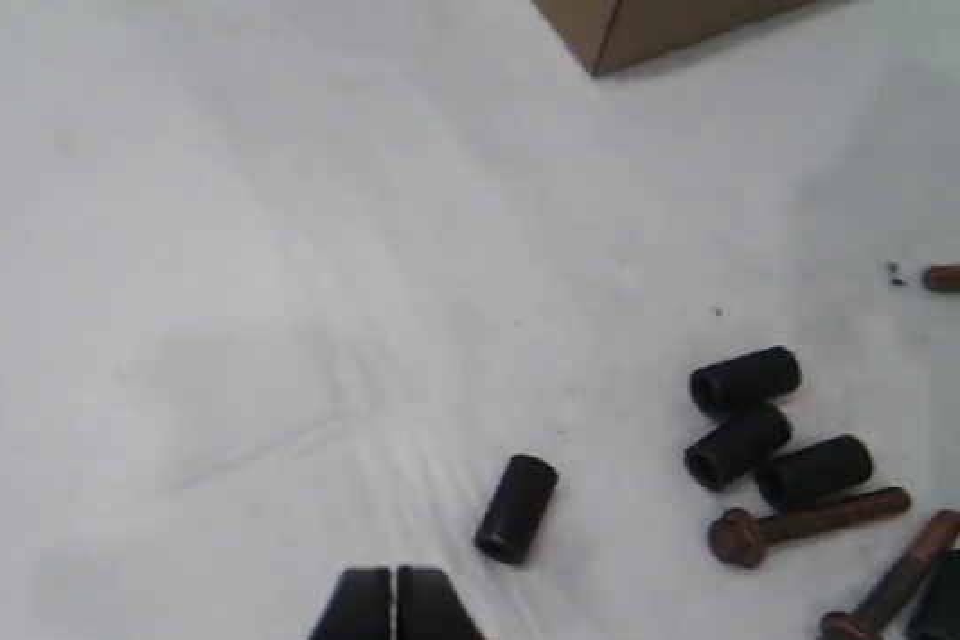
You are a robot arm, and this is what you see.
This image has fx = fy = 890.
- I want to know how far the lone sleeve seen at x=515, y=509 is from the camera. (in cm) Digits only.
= 28.4
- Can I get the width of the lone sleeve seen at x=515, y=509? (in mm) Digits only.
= 17
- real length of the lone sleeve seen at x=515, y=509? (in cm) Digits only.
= 3.6
